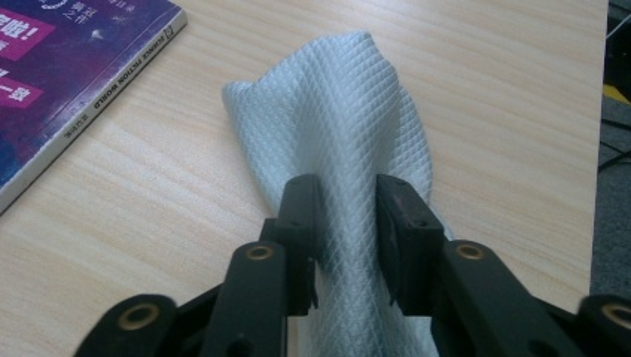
The segment joining the spot at [70, 118] and the pale blue-white cloth @ [335, 127] has a length of 0.119 meters.
Measured in 3D, the distance from the spot at [258, 107] to the spot at [447, 252] is 0.076 meters.
Ranking the pale blue-white cloth @ [335, 127] and the spot at [258, 107] by depth, the farther comes out as the spot at [258, 107].
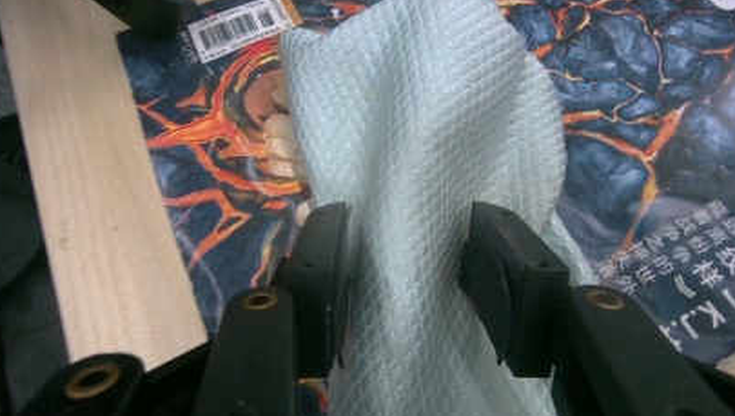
The segment joining the cloth @ [423, 138] and the magazine @ [625, 109] has a length of 0.091 meters.
Measured in 3D, the distance from the spot at [405, 342] to the spot at [443, 202] is 0.030 meters.
Ranking the cloth @ [423, 138] and the spot at [587, 140] by depth, the farther comes out as the spot at [587, 140].
